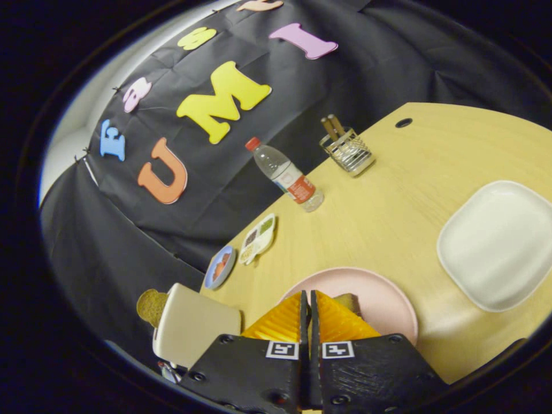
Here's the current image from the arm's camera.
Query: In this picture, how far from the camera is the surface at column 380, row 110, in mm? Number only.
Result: 592
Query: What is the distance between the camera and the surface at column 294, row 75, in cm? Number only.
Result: 56.2
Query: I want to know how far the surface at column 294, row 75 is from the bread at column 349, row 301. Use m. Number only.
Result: 0.832
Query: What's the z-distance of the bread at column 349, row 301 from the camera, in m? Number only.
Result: 0.168
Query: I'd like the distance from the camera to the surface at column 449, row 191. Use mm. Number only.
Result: 168
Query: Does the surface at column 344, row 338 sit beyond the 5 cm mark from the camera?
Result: yes
